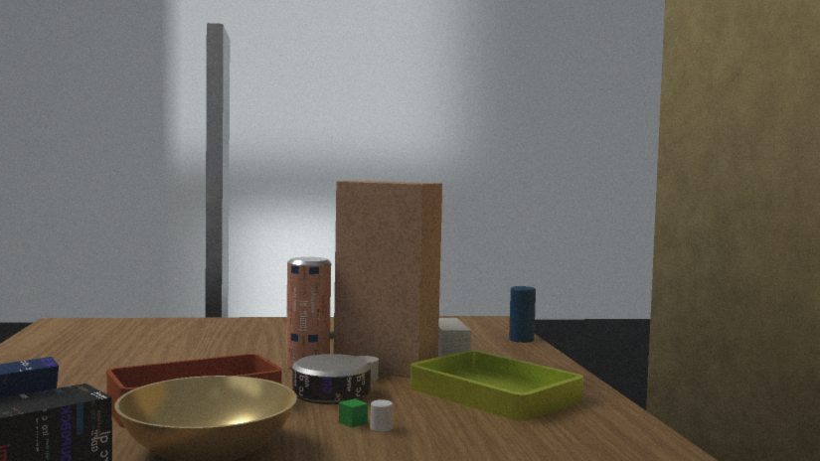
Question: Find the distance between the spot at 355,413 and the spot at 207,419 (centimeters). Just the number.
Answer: 13.8

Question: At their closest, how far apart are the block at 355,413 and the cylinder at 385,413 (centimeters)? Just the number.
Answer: 1.0

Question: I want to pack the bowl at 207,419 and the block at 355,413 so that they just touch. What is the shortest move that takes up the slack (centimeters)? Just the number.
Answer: 6.5

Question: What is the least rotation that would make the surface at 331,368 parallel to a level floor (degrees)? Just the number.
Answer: 1

